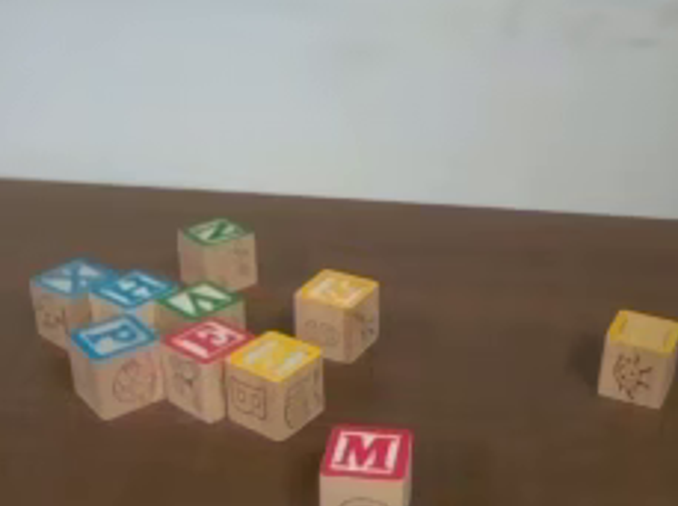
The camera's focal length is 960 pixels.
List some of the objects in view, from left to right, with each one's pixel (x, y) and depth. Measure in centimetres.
1. wooden alphabet block: [60, 297], 44.6 cm
2. wooden alphabet block: [116, 362], 40.5 cm
3. wooden alphabet block: [134, 291], 44.9 cm
4. wooden alphabet block: [188, 306], 44.1 cm
5. wooden alphabet block: [193, 359], 40.4 cm
6. wooden alphabet block: [223, 253], 50.6 cm
7. wooden alphabet block: [273, 386], 39.4 cm
8. wooden alphabet block: [336, 312], 45.0 cm

